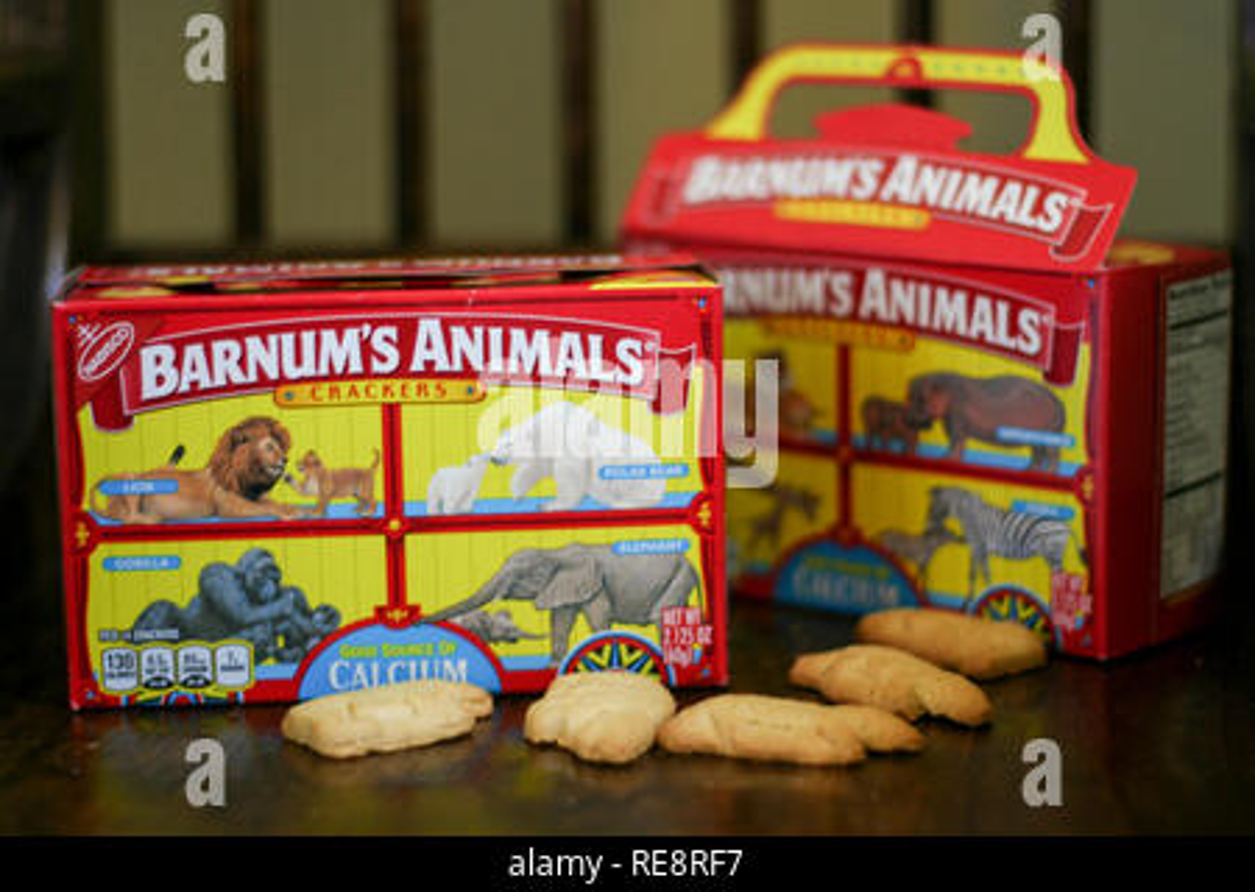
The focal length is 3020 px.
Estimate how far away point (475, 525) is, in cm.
57.6
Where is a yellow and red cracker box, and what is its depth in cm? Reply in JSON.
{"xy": [389, 475], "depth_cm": 57.2}
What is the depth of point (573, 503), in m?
0.58
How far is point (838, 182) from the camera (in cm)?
63.9
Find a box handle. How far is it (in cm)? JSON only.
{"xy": [913, 73], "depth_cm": 64.1}
